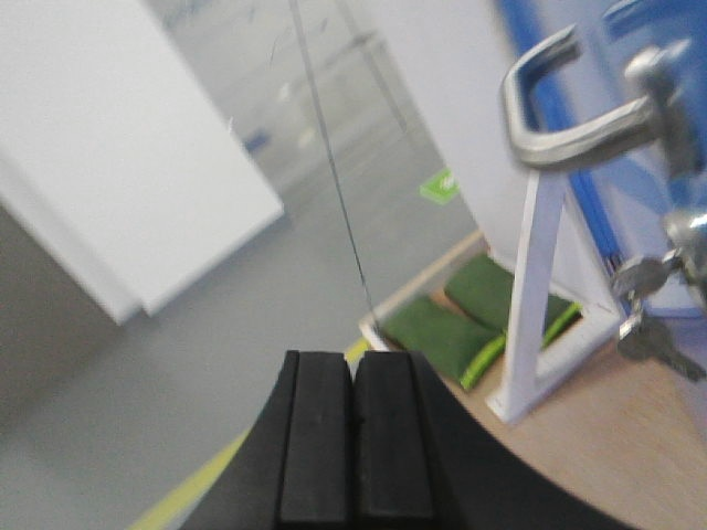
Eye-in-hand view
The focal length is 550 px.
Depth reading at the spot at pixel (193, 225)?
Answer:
3.2 metres
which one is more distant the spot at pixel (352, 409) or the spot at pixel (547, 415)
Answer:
the spot at pixel (547, 415)
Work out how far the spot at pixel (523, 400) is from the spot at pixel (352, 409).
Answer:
1.4 metres
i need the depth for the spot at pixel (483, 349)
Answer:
1.5 metres
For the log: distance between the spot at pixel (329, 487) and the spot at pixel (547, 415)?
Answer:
1.4 metres
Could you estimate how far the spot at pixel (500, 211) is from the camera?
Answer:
1.6 metres
